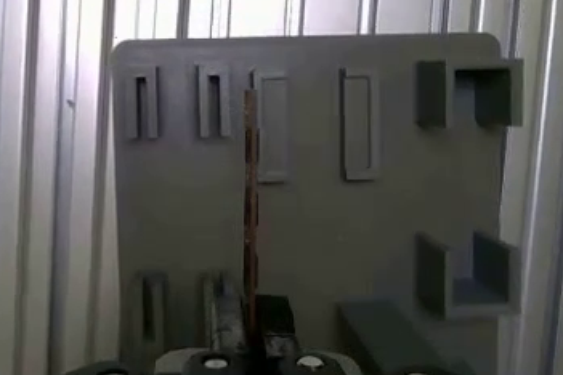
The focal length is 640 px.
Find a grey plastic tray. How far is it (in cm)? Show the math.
Pixel: (380, 135)
Opposite edges: (119, 206), (498, 206)
Size in the image = 498 - 119 = 379 px
Physical size ~ 20.4 cm
Distance from the camera = focal length * physical size / size in the image = 640 * 20.4 / 379 = 34.4 cm
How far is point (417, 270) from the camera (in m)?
0.34
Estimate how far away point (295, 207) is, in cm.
33.6
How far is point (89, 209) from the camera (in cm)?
34.1
